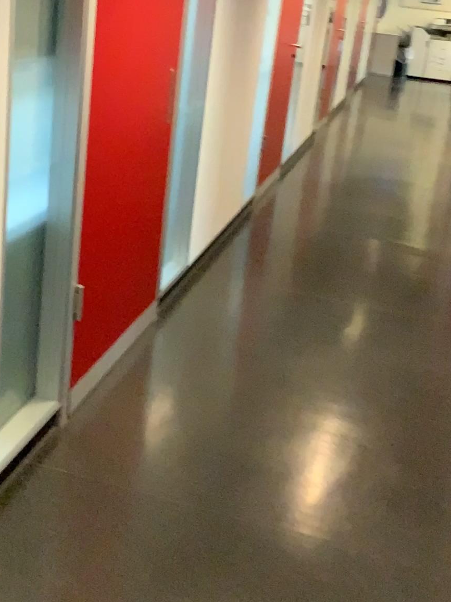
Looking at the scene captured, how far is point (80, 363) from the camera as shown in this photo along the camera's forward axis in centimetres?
298

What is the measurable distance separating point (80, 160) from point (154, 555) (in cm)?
117

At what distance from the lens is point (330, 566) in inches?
93.4

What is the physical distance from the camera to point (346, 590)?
2.29 m

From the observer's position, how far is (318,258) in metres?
4.97

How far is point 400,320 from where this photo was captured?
412 centimetres

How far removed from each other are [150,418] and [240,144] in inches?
90.9

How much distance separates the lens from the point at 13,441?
258cm

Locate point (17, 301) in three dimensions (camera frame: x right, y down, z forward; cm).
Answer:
(-63, 0, 252)

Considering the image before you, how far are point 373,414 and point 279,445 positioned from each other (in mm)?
469

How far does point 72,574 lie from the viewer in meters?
2.20

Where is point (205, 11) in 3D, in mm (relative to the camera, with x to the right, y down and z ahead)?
(-89, -1302, 3642)

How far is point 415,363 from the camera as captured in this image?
3664mm

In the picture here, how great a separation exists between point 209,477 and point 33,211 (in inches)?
39.3

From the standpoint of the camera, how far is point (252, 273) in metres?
4.50

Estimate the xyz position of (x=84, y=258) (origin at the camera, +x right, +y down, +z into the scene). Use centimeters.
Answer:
(-47, -14, 276)
